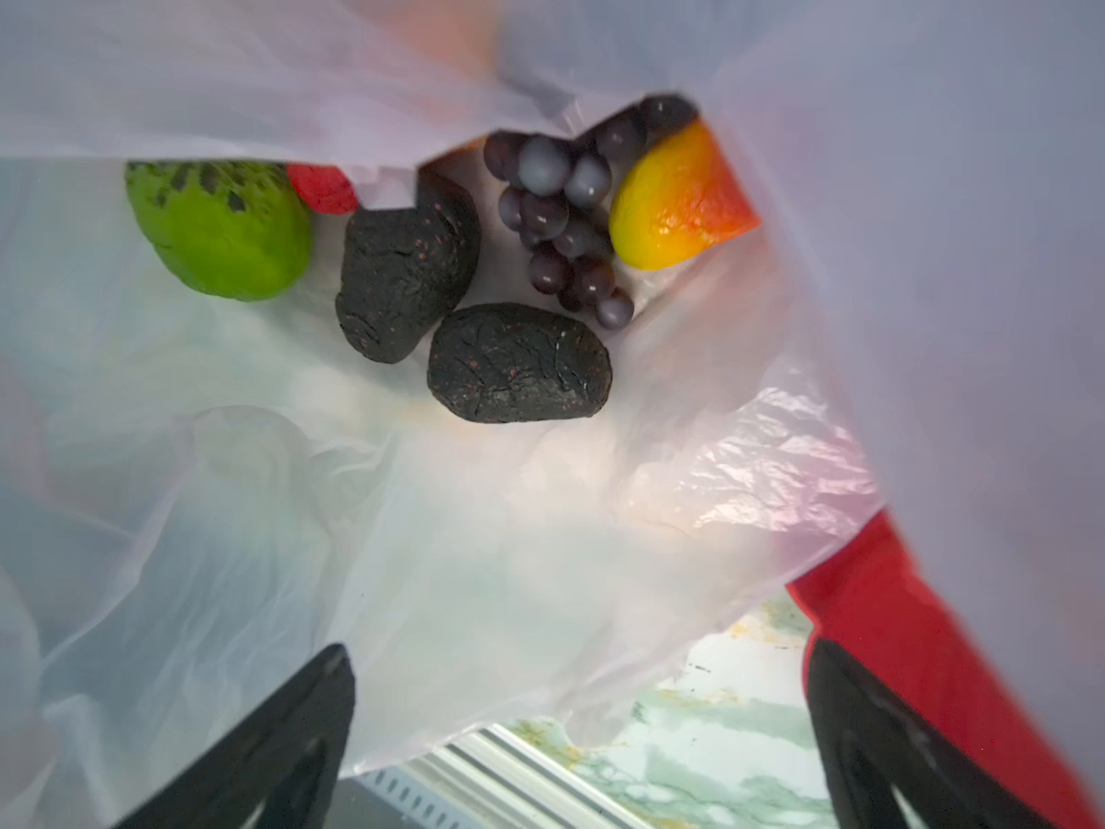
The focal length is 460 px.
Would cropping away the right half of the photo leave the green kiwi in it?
yes
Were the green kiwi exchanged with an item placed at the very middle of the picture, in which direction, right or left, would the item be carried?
left
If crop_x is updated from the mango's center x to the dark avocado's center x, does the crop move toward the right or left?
left
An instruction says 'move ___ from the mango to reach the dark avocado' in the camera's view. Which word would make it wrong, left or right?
right
